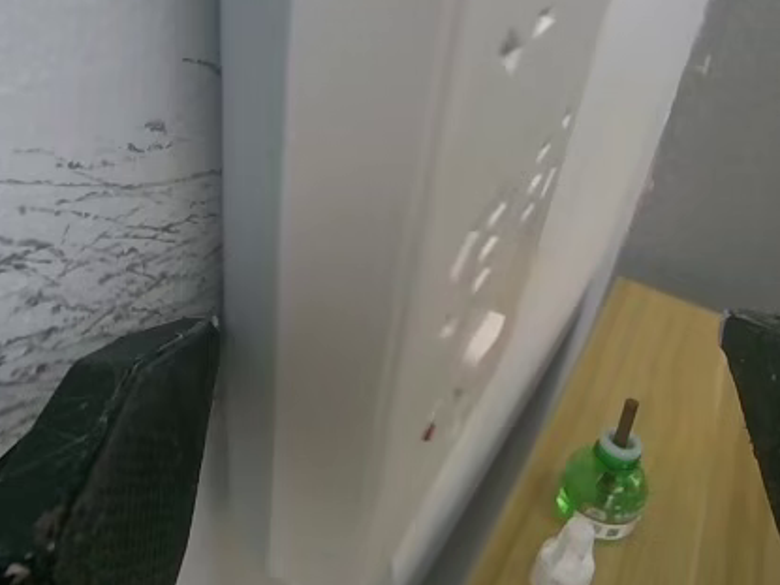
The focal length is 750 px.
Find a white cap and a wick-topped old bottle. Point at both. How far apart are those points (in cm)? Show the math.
White cap: pixel (561, 565), depth ≈ 32.0 cm
Wick-topped old bottle: pixel (604, 486), depth ≈ 35.7 cm
Gap across the image ≈ 3.7 cm
Depth gap = 35.7 - 32.0 = 3.7 cm
Distance = √(gap across the image² + depth gap²) = √(3.7² + 3.7²) = 5.2 cm
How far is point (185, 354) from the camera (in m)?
0.08
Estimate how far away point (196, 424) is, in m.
0.09
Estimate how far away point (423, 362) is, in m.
0.11
